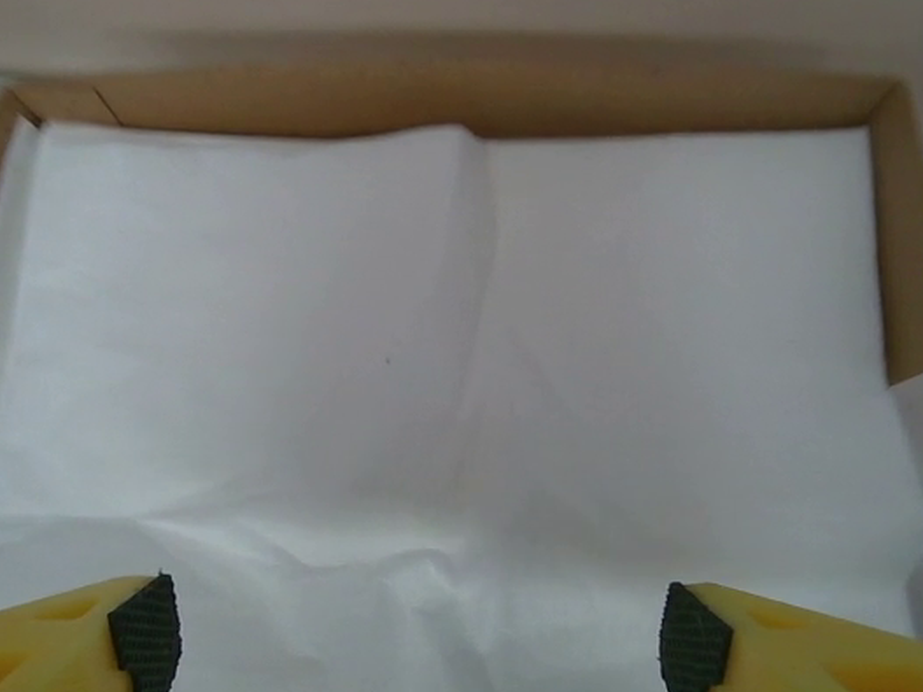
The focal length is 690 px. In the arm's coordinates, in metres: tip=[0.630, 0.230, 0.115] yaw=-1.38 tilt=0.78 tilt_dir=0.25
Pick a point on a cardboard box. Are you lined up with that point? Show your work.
Cardboard box: pixel (317, 98)
Going straight down, the gripper lands at: (431, 605)
Error right in the image ≈ -0.028 m
Error up in the image ≈ 0.119 m
Image right, in the arm's axes = (cos(yaw), sin(yaw)) = (cos(-1.38), sin(-1.38)) = (0.190, -0.982)
Image up, in the arm's axes = (-sin(yaw), cos(yaw)) = (0.982, 0.190)
Move = error right × image right + error up × image up = -0.028 × (0.190, -0.982) + 0.119 × (0.982, 0.190) = (0.112, 0.050) m
New position = tip + move = (0.630, 0.230) + (0.112, 0.050) = (0.742, 0.280) m
Length of the move = √(0.112² + 0.050²) = 0.123 m
Lined up (within 0.02 m)? 0.123 ≥ 0.02, so no
